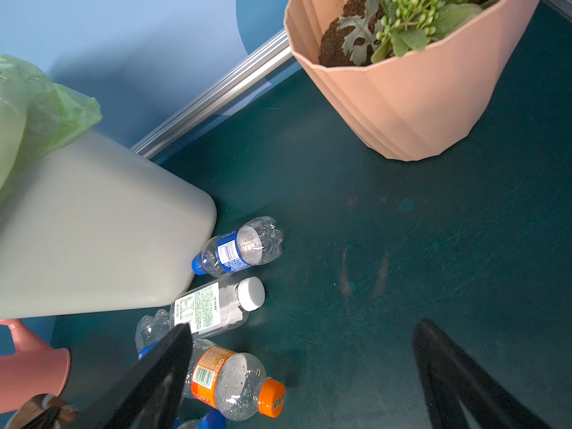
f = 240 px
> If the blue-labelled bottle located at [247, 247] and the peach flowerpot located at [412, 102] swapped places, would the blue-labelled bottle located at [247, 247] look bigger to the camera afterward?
yes
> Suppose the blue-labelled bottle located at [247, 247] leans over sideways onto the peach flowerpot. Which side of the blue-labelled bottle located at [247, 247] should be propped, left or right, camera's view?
right
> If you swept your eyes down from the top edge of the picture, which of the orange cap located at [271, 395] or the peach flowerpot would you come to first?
the peach flowerpot
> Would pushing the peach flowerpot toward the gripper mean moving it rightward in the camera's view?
no
